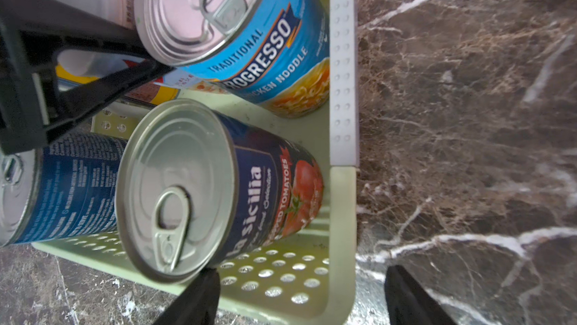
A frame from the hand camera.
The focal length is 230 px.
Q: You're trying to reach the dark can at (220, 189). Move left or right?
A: left
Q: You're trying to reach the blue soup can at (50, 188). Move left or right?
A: left
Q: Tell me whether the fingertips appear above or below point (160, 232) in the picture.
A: The fingertips appear below point (160, 232) in the picture.
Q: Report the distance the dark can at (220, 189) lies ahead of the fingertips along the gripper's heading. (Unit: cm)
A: 1.4 cm from the fingertips.
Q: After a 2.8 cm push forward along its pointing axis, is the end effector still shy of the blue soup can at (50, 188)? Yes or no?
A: yes
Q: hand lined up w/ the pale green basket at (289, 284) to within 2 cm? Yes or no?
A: no
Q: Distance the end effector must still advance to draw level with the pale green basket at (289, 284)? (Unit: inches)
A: 0.8 in ahead.
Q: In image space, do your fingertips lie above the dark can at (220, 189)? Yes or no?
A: No.
